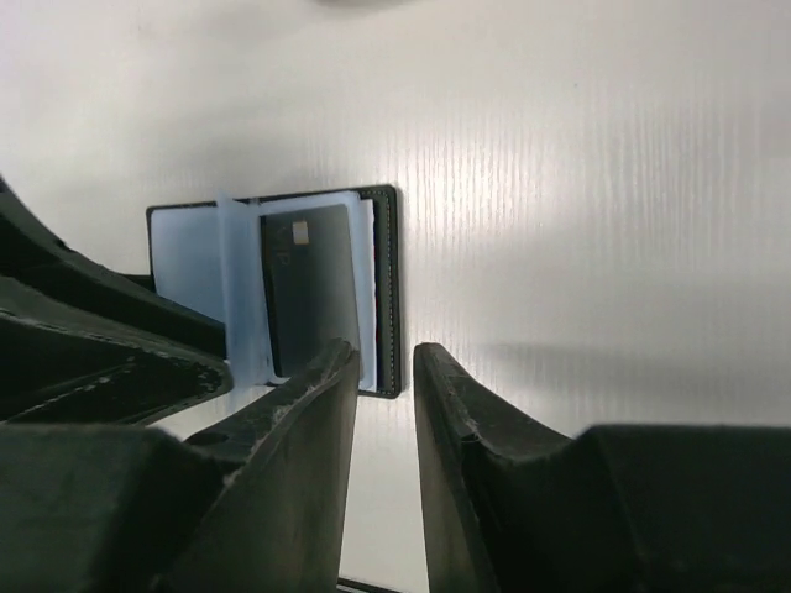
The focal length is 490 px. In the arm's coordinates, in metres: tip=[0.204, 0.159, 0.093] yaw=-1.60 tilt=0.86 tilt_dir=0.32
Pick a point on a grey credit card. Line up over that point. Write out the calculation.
Grey credit card: pixel (305, 243)
Going straight down, the gripper lands at: (459, 325)
Error right in the picture ≈ -0.078 m
Error up in the picture ≈ 0.040 m
Picture right, in the arm's axes = (cos(yaw), sin(yaw)) = (cos(-1.60), sin(-1.60)) = (-0.029, -1.000)
Picture up, in the arm's axes = (-sin(yaw), cos(yaw)) = (1.000, -0.029)
Move = error right × picture right + error up × picture up = -0.078 × (-0.029, -1.000) + 0.040 × (1.000, -0.029) = (0.042, 0.077) m
New position = tip + move = (0.204, 0.159) + (0.042, 0.077) = (0.246, 0.236) m
Distance to move = √(0.042² + 0.077²) = 0.088 m
Lined up already (within 0.02 m)? 0.088 ≥ 0.02, so no
